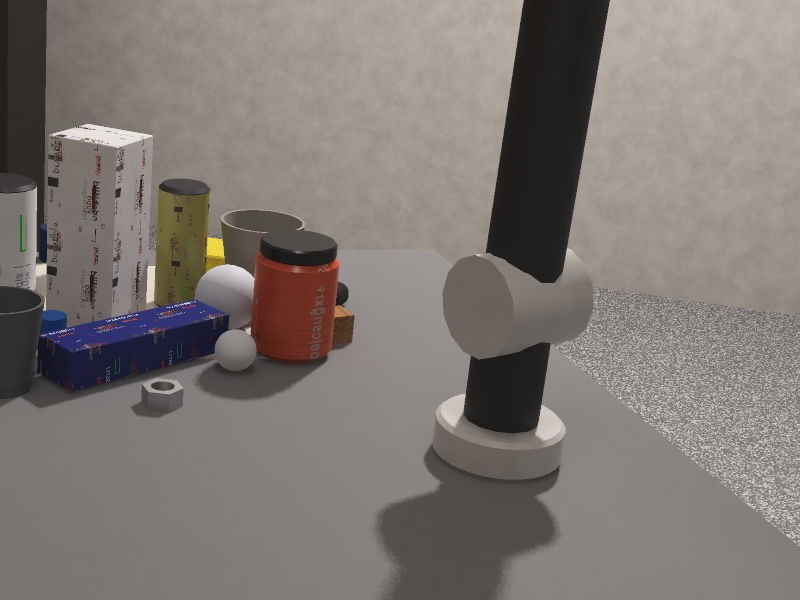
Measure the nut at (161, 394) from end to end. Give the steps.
Physical size ≈ 3.5 cm
Opposite edges: (142, 393), (182, 396)
Size in the image = √((182 − 142)² + (396 − 393)²) = 40 px
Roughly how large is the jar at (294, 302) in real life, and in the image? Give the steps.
Physical size ≈ 13.2 cm
Opposite edges: (290, 362), (299, 230)
Size in the image = √((299 − 290)² + (362 − 230)²) = 132 px
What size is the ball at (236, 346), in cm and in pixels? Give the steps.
Physical size ≈ 3.9 cm
Opposite edges: (236, 329), (236, 370)
Size in the image = 370 − 329 = 41 px
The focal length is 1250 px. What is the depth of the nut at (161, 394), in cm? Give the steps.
Depth = focal length × physical size ÷ size in the image = 1250 × 3.5 ÷ 40 = 109.4 cm
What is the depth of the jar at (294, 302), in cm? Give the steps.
Depth = focal length × physical size ÷ size in the image = 1250 × 13.2 ÷ 132 = 125.0 cm
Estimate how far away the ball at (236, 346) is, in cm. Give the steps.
Depth = focal length × physical size ÷ size in the image = 1250 × 3.9 ÷ 41 = 118.9 cm
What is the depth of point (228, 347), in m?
1.176
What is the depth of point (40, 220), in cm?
398.8
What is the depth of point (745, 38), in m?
4.001
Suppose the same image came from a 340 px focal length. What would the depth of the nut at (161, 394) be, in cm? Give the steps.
Depth = focal length × physical size ÷ size in the image = 340 × 3.5 ÷ 40 = 29.8 cm
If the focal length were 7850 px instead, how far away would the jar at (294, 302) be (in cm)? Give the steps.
Depth = focal length × physical size ÷ size in the image = 7850 × 13.2 ÷ 132 = 785.0 cm
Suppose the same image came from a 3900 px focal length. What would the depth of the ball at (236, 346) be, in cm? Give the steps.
Depth = focal length × physical size ÷ size in the image = 3900 × 3.9 ÷ 41 = 371.0 cm
